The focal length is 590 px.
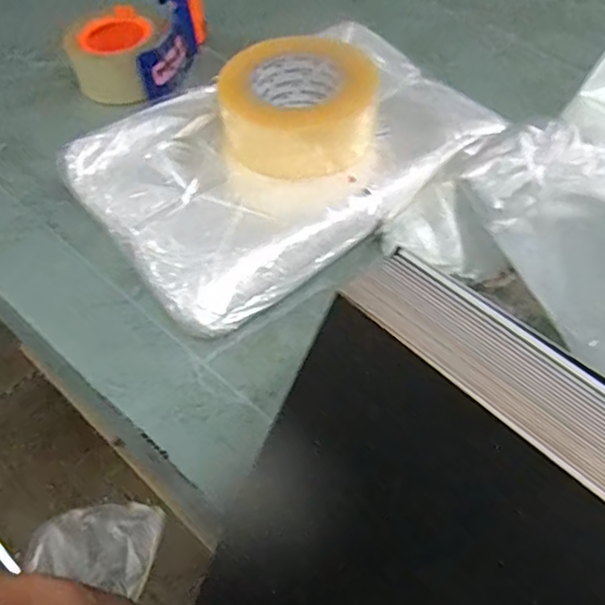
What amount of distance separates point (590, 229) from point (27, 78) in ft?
2.131

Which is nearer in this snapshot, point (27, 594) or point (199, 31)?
point (27, 594)

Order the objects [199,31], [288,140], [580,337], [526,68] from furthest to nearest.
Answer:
1. [199,31]
2. [526,68]
3. [288,140]
4. [580,337]

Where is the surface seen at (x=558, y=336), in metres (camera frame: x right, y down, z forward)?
(0.163, 0.021, 0.375)

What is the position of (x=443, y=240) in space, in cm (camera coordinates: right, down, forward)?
(10.8, -4.7, 45.2)

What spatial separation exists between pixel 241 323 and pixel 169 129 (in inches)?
8.08

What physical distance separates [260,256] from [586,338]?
9.07 inches

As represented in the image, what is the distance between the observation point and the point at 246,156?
0.513 metres

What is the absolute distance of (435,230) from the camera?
45.5 cm

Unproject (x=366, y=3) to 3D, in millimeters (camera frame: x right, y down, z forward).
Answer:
(84, -391, 773)

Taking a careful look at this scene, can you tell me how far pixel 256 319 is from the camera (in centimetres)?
44.0

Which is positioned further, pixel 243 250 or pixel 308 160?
pixel 308 160

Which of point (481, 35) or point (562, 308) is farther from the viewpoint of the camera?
point (481, 35)

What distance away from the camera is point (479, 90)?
22.48 inches

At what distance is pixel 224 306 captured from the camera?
43.3 cm

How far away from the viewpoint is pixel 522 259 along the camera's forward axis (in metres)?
0.374

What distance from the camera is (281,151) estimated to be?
19.63 inches

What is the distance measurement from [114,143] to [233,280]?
0.180 metres

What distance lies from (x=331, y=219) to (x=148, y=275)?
15.0cm

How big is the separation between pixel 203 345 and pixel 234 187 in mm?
141

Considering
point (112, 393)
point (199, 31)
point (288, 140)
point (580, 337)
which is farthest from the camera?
point (199, 31)

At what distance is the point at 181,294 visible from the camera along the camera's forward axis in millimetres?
430

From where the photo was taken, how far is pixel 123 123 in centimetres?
52.2
